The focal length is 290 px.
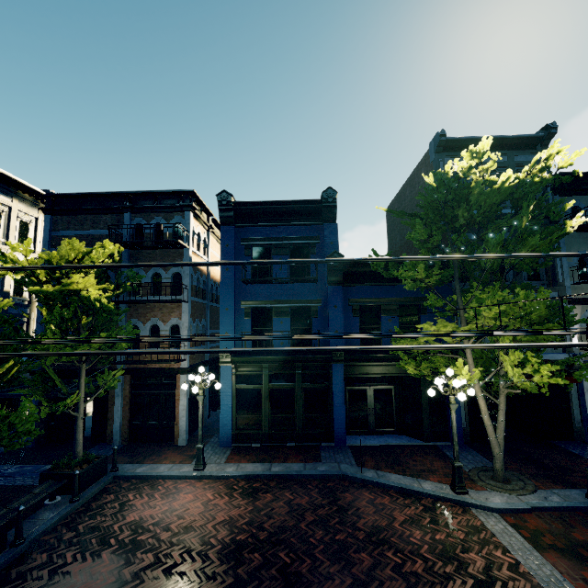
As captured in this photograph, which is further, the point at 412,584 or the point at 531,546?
the point at 531,546

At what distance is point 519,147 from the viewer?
14633 millimetres

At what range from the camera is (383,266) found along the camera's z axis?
1162 cm

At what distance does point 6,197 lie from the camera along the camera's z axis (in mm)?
15883

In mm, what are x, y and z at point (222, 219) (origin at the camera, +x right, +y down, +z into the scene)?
(-3347, -3520, 13820)

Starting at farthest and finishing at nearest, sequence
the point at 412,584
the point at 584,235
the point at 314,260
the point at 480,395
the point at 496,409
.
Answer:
1. the point at 584,235
2. the point at 496,409
3. the point at 480,395
4. the point at 412,584
5. the point at 314,260

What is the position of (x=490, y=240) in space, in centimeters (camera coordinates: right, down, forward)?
(608, -167, 911)

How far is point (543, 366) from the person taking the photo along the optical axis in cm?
824

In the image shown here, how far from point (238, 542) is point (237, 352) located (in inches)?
316

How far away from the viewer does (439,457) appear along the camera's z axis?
11445 millimetres

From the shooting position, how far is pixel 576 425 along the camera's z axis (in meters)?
12.9

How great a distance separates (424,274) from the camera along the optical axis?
9.34 meters

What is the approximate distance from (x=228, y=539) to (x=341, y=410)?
6.72 m

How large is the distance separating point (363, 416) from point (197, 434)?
848cm

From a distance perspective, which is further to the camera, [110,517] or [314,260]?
[110,517]

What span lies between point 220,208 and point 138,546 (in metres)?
12.0

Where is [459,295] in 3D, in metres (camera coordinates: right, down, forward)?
(5.69, 0.05, 10.09)

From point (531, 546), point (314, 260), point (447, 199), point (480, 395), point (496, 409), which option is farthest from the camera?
point (496, 409)

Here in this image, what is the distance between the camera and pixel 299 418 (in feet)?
42.7

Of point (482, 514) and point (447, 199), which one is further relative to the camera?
point (447, 199)

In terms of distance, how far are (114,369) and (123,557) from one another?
8.24 meters

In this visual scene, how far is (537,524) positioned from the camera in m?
7.71

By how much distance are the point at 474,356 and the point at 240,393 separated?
32.2ft
